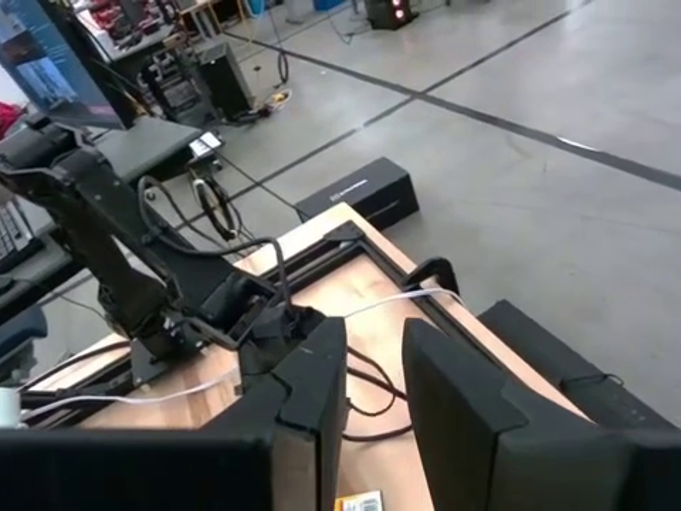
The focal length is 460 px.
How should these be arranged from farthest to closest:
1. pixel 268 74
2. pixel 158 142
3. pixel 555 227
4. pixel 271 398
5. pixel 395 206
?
pixel 268 74 → pixel 395 206 → pixel 555 227 → pixel 158 142 → pixel 271 398

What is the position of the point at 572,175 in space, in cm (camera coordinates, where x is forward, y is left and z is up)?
(213.4, -106.8, 36.9)

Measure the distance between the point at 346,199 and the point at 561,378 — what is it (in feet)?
4.661

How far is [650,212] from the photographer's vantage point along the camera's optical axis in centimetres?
181.8

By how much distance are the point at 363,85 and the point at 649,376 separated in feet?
10.270

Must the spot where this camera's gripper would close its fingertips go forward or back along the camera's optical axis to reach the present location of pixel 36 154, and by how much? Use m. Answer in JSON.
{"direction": "forward", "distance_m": 0.349}

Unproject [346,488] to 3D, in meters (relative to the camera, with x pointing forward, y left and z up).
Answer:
(0.501, -0.007, -0.255)

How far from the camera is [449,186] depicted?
238.8 centimetres

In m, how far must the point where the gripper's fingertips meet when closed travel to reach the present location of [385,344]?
0.538

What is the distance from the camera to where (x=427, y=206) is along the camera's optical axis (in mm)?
2323

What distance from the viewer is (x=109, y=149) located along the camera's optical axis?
131.1 centimetres

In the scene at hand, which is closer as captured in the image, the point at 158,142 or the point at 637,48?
the point at 158,142

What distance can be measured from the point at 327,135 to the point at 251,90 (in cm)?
157.3

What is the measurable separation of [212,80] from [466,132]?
7.416 ft

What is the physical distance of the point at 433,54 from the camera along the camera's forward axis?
12.605ft

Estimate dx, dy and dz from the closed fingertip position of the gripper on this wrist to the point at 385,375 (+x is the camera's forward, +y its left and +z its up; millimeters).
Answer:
(487, -49, -136)

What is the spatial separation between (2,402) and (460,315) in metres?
0.613

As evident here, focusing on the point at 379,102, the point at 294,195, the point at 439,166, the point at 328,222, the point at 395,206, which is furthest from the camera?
the point at 379,102

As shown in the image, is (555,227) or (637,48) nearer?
(555,227)

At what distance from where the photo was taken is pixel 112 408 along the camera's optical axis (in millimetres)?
710

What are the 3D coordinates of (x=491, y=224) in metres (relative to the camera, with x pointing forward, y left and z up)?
(2.069, -0.674, 0.136)

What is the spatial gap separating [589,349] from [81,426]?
56.18 inches

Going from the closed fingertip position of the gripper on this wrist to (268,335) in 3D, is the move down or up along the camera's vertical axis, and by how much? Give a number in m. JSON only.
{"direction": "down", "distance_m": 0.060}

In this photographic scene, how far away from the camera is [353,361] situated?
0.630 metres

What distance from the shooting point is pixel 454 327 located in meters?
0.604

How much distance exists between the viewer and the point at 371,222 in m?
2.210

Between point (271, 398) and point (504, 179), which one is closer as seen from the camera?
point (271, 398)
